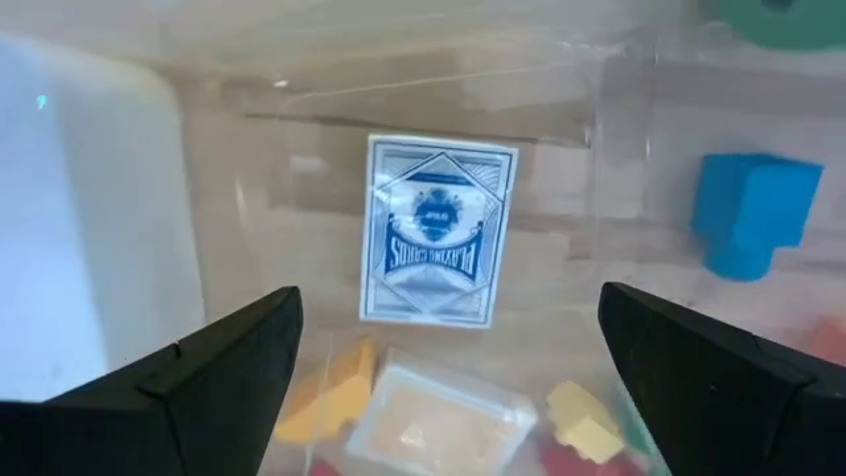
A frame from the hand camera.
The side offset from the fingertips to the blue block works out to 0.133 m to the right.
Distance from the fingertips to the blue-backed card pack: 0.094 m.
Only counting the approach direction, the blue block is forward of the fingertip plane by 0.084 m.
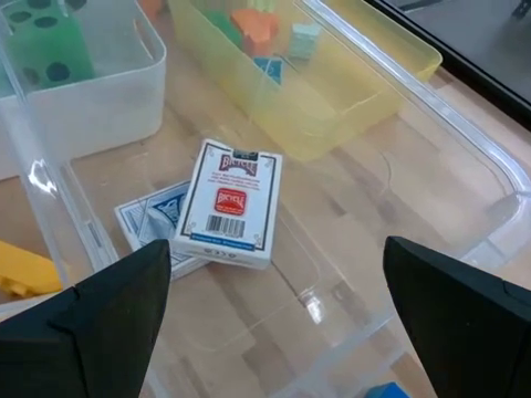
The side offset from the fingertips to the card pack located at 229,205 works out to 0.027 m to the left.
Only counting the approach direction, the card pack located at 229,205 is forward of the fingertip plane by 0.146 m.
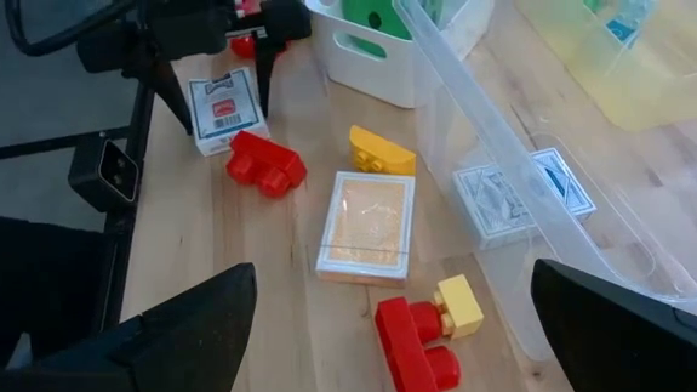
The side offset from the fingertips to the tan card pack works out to 0.011 m to the left.
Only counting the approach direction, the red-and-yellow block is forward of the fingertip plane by 0.117 m.
